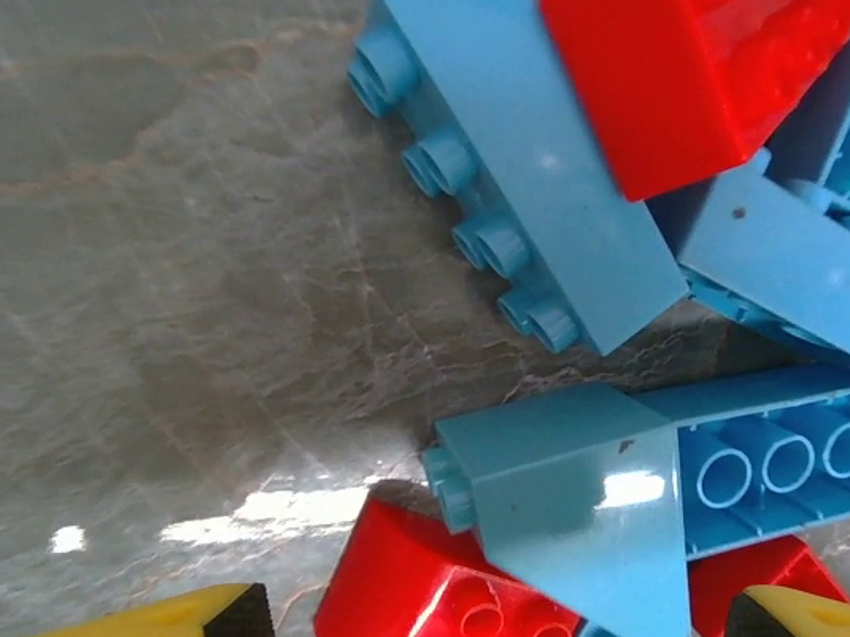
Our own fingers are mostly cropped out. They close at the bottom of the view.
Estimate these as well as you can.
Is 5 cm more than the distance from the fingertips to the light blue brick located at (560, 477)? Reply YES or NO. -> YES.
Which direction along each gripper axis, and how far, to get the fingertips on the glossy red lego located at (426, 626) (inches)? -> Left by 0.6 in, then down by 0.9 in, then forward by 0.8 in.
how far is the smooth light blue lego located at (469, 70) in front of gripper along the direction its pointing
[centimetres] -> 2.7 cm.
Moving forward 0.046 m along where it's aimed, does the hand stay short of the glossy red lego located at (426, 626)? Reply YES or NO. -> NO.
